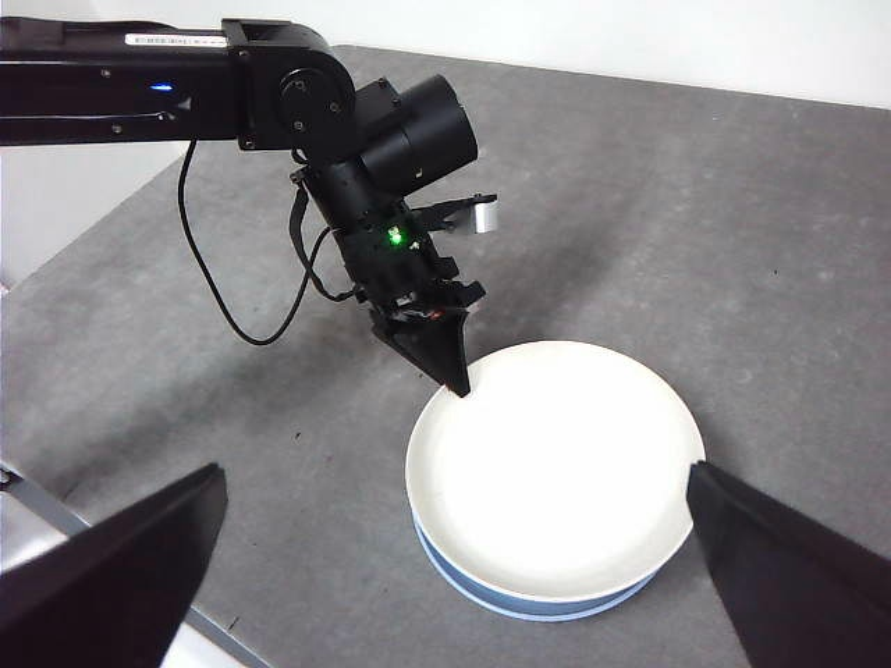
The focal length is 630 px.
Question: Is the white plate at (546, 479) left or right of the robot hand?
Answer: Hmm, right.

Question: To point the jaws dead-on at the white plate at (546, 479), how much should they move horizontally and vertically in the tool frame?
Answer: It's 0.064 m to the right and 0.190 m down.

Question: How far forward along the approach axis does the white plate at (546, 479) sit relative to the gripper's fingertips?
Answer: 0.278 m ahead.

